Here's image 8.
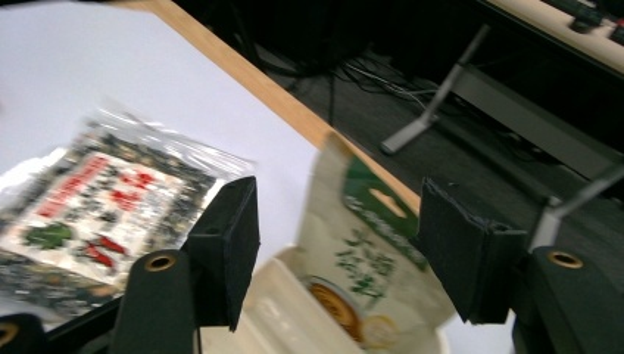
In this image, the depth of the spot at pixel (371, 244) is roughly 0.22 metres.
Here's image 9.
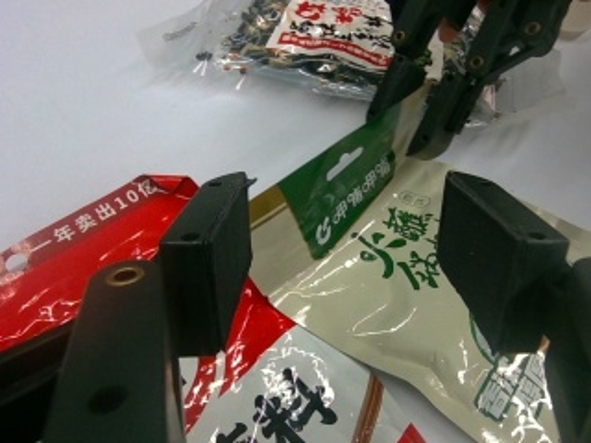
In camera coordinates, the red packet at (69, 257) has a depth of 0.17 metres.
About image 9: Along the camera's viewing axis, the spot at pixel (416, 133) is 0.18 metres out.
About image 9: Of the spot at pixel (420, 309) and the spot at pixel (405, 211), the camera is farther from the spot at pixel (405, 211).
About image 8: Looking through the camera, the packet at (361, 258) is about 0.24 metres away.
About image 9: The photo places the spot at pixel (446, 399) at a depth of 0.15 metres.
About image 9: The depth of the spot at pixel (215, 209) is 0.09 metres.
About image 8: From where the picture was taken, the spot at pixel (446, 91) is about 1.55 metres away.
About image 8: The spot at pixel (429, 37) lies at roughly 1.86 metres from the camera.
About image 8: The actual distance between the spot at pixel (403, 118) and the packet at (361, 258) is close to 1.65 metres.
